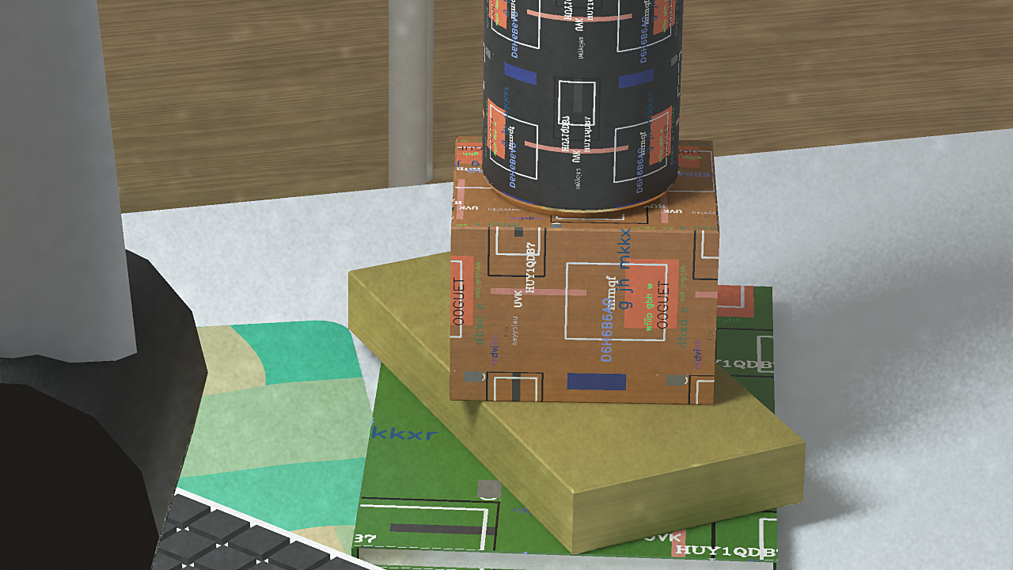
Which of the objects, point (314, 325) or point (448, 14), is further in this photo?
point (448, 14)

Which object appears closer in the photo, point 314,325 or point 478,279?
point 478,279

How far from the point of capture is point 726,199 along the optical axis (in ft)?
6.219

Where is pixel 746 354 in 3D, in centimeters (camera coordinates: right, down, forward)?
(9.6, 2.8, 173.9)

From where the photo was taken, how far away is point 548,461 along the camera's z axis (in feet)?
5.245

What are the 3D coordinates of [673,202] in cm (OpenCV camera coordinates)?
(6.3, -3.1, 163.1)

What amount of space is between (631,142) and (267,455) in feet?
0.644

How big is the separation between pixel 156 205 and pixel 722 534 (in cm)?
200.1

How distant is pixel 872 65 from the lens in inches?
151.56

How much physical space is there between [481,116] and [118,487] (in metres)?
2.497

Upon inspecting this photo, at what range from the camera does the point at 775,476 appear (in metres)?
1.617

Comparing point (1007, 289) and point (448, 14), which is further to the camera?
point (448, 14)

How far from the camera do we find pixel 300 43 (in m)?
3.878

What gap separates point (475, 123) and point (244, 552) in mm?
2158

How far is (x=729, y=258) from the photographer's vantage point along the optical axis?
1.842m

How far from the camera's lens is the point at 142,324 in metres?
1.304

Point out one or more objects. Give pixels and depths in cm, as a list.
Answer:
- box [584,294]: 162.0 cm

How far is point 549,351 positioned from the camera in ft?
5.351
